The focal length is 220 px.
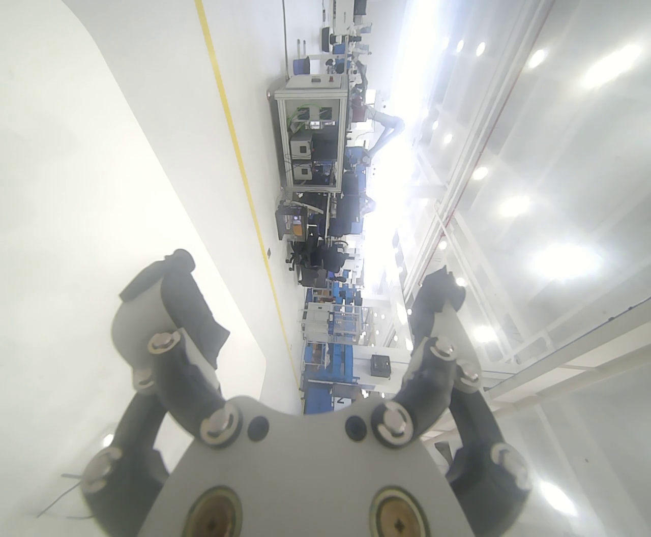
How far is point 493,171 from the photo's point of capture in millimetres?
4272

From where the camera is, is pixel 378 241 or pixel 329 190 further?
pixel 378 241

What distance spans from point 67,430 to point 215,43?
2.168 m

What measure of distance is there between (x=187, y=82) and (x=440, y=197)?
5.577m

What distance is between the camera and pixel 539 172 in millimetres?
3525

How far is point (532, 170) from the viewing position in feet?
11.865

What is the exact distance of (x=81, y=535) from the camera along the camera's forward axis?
0.245m

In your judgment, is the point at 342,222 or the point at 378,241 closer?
the point at 342,222

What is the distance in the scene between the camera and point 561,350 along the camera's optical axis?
359.6 centimetres

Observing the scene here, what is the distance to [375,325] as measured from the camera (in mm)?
6577

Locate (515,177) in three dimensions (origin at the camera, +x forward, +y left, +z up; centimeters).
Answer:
(388.1, -346.5, 152.9)

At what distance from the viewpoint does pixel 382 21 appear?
3841 millimetres

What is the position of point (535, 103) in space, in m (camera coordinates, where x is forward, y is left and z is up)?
(3.473, -3.397, 2.488)

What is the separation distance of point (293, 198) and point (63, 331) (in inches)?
129.39

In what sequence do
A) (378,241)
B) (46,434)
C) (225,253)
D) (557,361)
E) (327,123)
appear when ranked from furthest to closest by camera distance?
(378,241) > (557,361) > (327,123) > (225,253) > (46,434)

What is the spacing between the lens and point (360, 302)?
6.423 m

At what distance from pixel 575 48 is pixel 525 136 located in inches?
40.09

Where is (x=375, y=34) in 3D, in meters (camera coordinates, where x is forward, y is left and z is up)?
(3.947, -1.085, 4.028)

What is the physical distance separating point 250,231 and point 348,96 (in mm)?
1974

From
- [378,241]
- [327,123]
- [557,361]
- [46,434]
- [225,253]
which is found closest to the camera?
[46,434]

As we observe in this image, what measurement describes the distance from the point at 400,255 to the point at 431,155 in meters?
2.631

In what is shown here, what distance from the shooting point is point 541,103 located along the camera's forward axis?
11.109 ft

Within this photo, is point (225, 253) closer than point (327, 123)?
Yes
